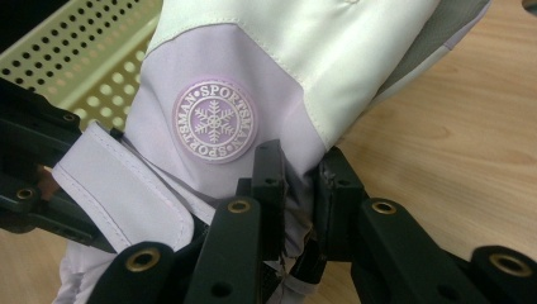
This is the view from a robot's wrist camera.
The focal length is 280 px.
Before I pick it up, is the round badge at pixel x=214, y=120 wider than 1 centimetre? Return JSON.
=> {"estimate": true}
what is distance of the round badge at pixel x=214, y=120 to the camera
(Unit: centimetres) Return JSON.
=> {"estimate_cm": 9.4}
